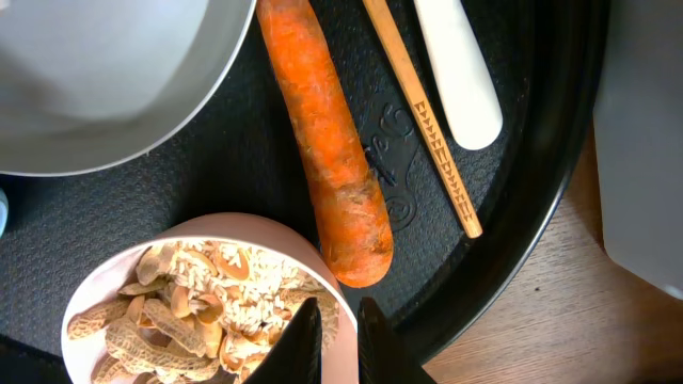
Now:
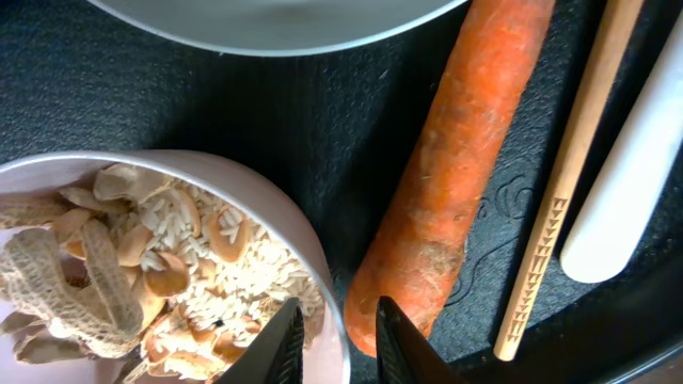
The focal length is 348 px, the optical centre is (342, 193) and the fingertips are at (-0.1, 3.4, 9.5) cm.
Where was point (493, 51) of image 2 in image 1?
[287, 50]
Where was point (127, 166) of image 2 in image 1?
[150, 255]
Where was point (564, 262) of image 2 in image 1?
[459, 142]
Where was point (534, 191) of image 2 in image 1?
[403, 108]
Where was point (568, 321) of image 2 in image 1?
[503, 180]
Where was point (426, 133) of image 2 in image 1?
[292, 122]
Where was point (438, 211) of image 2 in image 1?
[329, 166]
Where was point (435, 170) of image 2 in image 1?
[310, 141]
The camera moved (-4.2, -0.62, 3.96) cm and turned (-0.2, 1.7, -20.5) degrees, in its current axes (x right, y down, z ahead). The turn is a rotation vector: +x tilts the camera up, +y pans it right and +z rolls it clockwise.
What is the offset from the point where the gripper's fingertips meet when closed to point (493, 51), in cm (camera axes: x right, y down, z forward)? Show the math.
Same point in image 1: (287, 50)
Lens distortion: small
Corrected for the turn = (287, 50) rotated by (0.2, -1.7, 20.5) degrees = (331, 36)
Shift in x = 331 − 493 = -162 px
Pixels from centre = 331 − 342 = -11 px
Depth = (focal length × move right − pixels from centre × move ahead) ÷ shift = (348 × (-4.2) − (-11) × 3.96) ÷ (-162) = (-1461.6 − (-43.56)) ÷ (-162) = -1418.04 ÷ (-162) = 8.8 cm
Right of the camera = (x − centre x) × depth ÷ focal length = (493 − 342) × 8.8 ÷ 348 = 3.8 cm
Down from the camera = (y − centre y) × depth ÷ focal length = (51 − 193) × 8.8 ÷ 348 = -3.6 cm
Offset = (right, down, depth) − fingertips = (3.8, -3.6, 8.8) − (-0.1, 3.4, 9.5) = (3.9, -7.0, -0.7) cm
Would closing now pinch that exact spot? no
